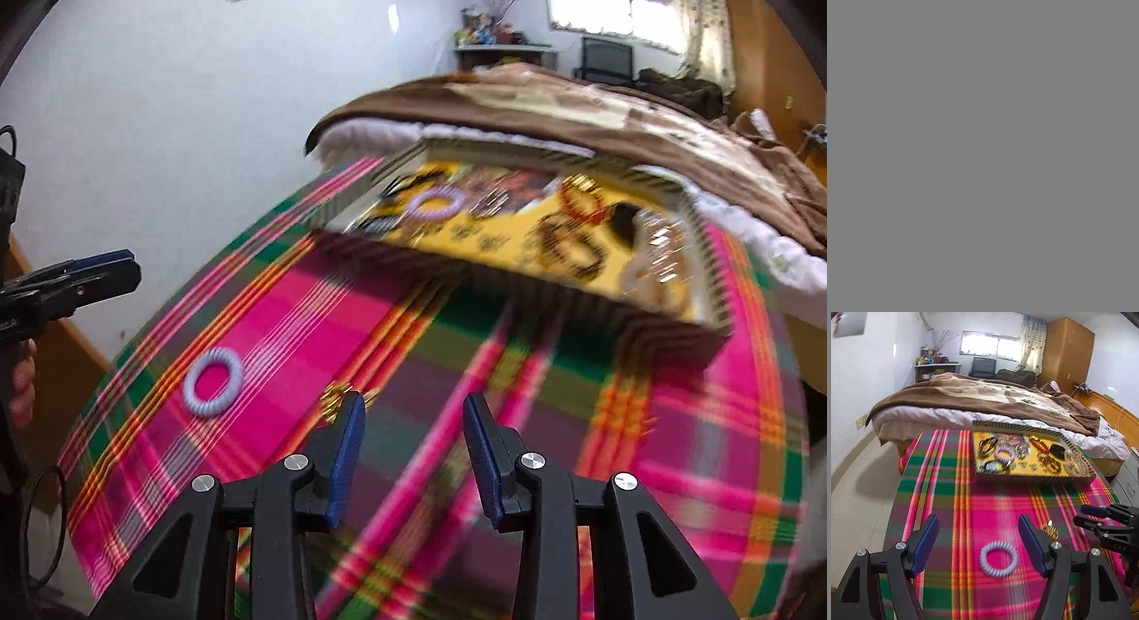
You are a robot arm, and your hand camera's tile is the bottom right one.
> Compare the depth of the spot at <970, 506> and the spot at <936, 433>; which is closer to the camera?
spot at <970, 506>
> Estimate the camera's range to the spot at <872, 515>. [cm] Just the number.
63.3
> Tell me which of the spot at <999, 356> and the spot at <983, 474> sits nearer to the lens.
spot at <983, 474>
> Range to the spot at <868, 519> (cm)? Just the number.
60.9
> How far is the spot at <936, 433> to the spot at <983, 474> (cm)? Just the number.
23.2
> Distance of the spot at <969, 423> from the lens (cm)? Just the number.
66.0
